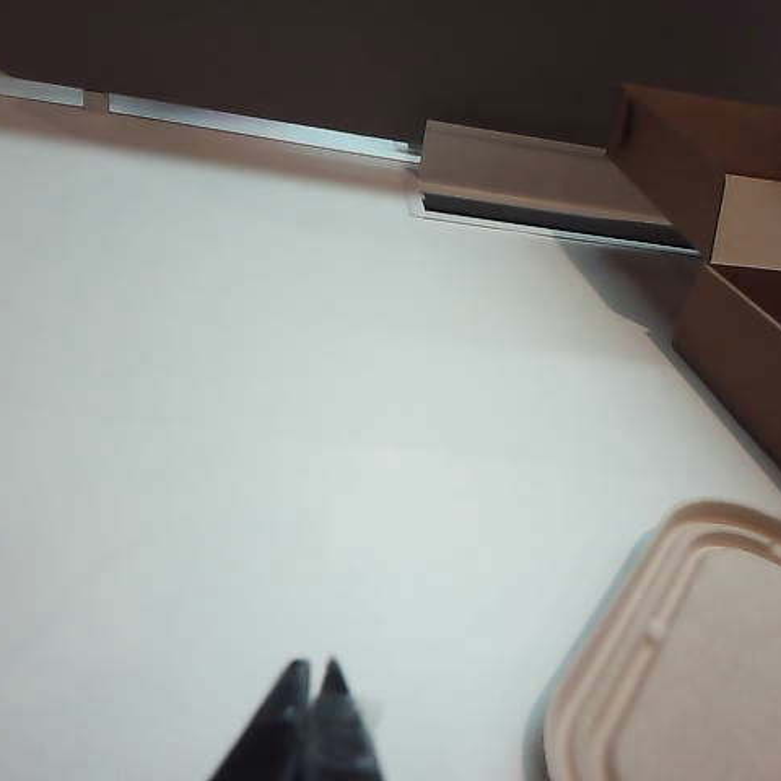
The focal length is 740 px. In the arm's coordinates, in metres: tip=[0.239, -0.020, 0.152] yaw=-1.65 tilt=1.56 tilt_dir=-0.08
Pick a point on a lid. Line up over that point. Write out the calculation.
Lid: at (734, 667)
Going straight down, the gripper lands: below the picture
Error right in the picture ≈ 0.159 m
Error up in the picture ≈ 0.130 m
Picture right, in the arm's axes = (cos(yaw), sin(yaw)) = (cos(-1.65), sin(-1.65)) = (-0.079, -0.997)
Picture up, in the arm's axes = (-sin(yaw), cos(yaw)) = (0.997, -0.079)
Move = error right × picture right + error up × picture up = 0.159 × (-0.079, -0.997) + 0.130 × (0.997, -0.079) = (0.117, -0.169) m
New position = tip + move = (0.239, -0.020) + (0.117, -0.169) = (0.356, -0.189) m
Distance to move = √(0.117² + (-0.169)²) = 0.206 m
Lined up before the move (within 0.02 m)? 0.206 ≥ 0.02, so no
